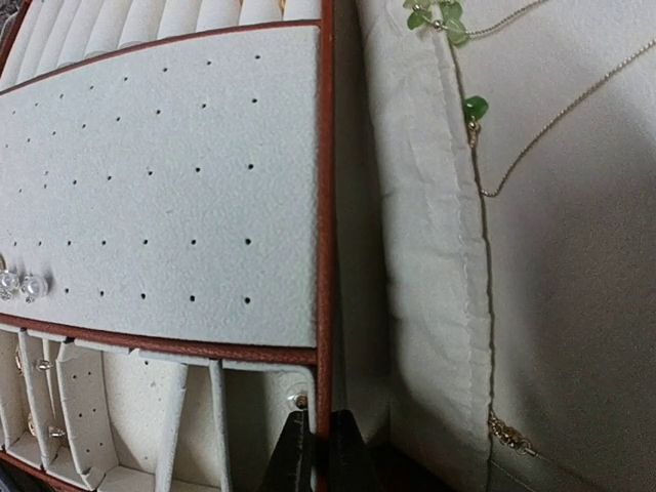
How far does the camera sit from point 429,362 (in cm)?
9.6

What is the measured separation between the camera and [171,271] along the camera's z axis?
0.081m

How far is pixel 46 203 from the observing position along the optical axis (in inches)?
3.33

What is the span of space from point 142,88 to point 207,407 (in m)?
0.097

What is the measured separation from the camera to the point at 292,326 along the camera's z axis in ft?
0.260

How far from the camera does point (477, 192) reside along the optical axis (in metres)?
0.079

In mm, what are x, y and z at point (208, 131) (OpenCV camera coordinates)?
(-28, -29, 83)

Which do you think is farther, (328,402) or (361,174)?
(361,174)

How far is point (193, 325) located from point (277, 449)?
3.6 cm

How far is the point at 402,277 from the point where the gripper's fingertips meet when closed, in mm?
51

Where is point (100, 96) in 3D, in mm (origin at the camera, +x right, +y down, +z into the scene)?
(-66, -45, 85)

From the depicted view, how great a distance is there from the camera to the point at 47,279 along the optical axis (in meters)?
0.083

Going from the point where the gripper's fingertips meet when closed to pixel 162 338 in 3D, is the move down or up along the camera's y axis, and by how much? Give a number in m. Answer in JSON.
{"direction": "up", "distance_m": 0.029}

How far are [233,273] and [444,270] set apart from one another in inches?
2.13

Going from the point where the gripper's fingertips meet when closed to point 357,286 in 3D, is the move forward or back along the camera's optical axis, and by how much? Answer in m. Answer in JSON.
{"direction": "forward", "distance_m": 0.023}

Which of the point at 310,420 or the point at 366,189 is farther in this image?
the point at 366,189

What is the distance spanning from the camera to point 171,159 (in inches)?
3.25

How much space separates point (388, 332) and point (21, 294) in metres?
0.125

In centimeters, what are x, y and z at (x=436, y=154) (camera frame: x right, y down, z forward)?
(3.1, -2.5, 8.8)

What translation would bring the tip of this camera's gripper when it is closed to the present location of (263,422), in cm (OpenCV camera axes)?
(-1.7, 0.2, 0.4)

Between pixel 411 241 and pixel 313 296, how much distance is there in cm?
3.8

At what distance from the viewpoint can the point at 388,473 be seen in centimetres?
9.9

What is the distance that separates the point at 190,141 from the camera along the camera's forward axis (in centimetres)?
8.3

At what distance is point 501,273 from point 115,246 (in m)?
0.097
